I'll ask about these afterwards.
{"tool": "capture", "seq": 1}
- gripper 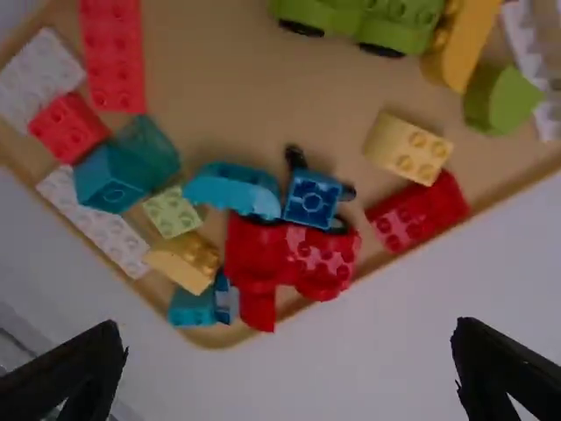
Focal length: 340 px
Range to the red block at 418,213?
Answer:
0.235m
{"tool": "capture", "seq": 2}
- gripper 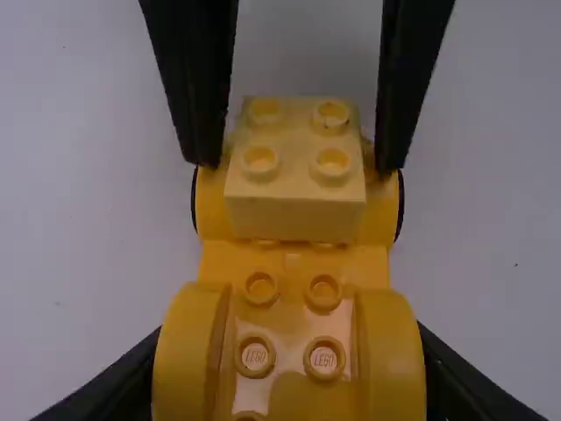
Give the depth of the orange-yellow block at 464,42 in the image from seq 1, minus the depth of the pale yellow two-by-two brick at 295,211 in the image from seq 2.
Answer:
0.098m
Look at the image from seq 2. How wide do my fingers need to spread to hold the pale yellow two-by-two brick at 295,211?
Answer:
0.034m
